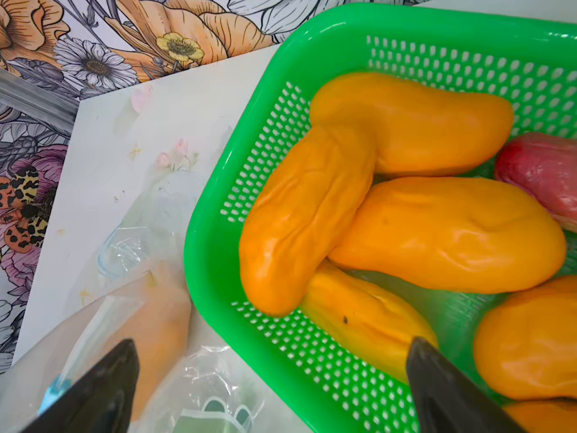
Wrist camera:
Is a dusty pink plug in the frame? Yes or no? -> No
